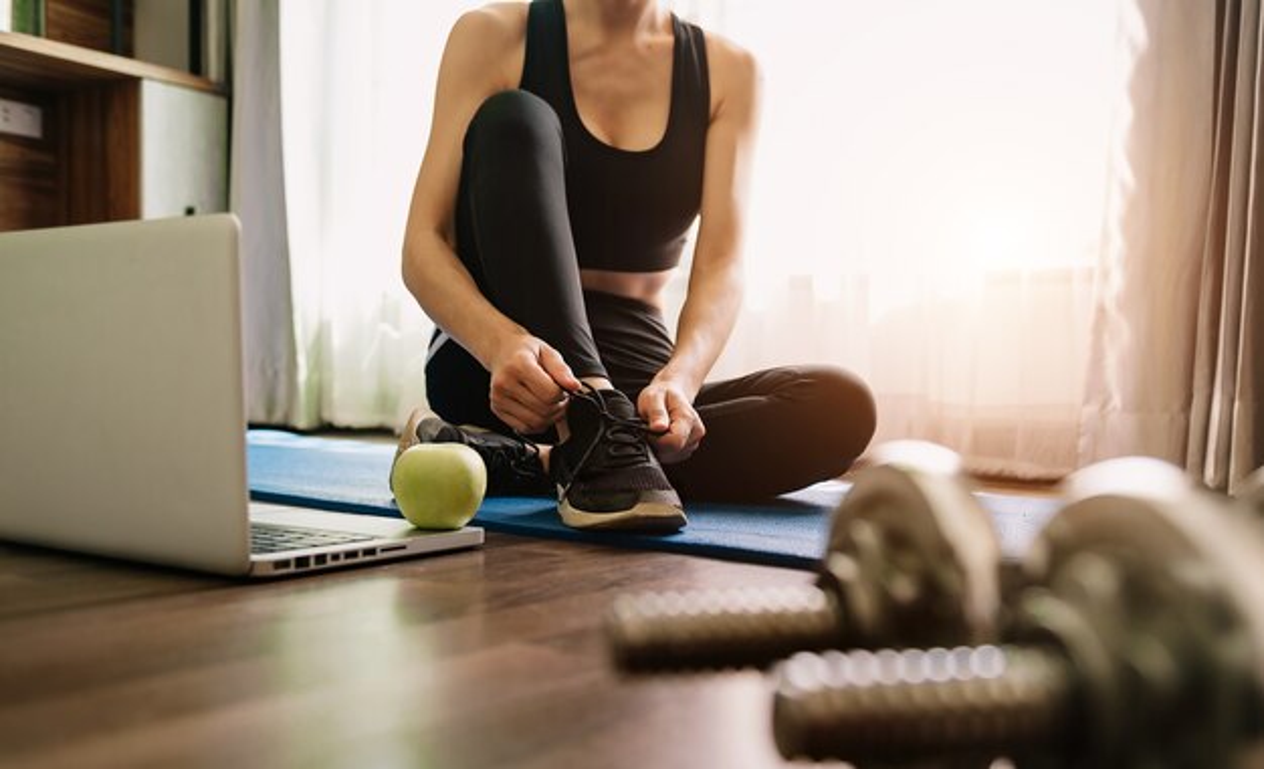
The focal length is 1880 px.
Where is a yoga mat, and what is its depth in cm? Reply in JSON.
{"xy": [538, 515], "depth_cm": 171.0}
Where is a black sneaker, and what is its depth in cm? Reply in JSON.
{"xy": [489, 447], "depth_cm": 188.1}
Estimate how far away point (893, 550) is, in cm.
95.2
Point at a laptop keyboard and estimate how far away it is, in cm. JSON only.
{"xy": [295, 537], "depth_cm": 146.4}
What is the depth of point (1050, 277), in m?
2.41
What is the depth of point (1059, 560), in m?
0.91
